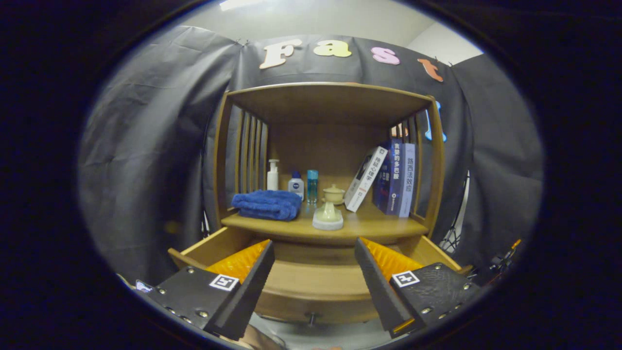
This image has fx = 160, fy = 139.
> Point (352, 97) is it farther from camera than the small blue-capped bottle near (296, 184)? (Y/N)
N
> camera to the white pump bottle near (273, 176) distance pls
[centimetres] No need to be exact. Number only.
60
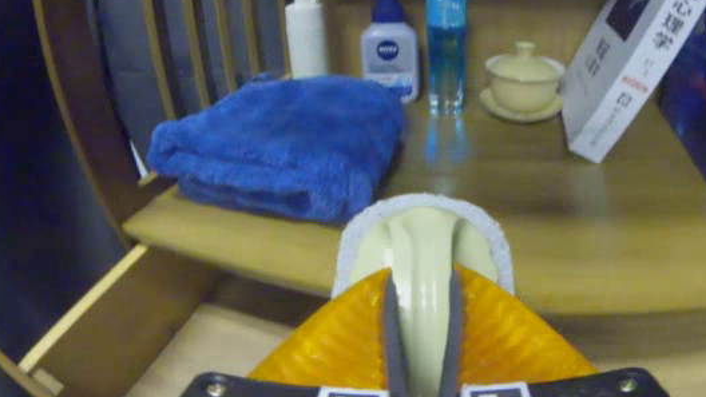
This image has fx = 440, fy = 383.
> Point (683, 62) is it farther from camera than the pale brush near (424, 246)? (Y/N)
Y
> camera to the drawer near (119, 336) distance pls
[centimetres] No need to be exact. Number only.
31
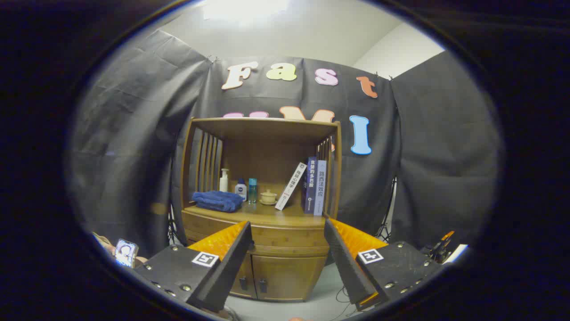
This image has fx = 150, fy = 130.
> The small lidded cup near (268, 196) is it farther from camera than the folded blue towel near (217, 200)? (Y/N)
Y
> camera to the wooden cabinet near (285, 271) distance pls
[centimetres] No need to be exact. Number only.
40
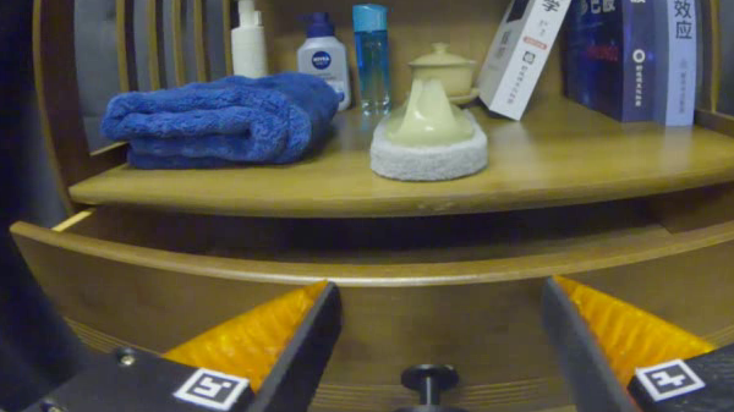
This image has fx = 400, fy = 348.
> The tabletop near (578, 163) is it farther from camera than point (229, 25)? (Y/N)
N
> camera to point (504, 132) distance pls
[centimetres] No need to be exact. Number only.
32
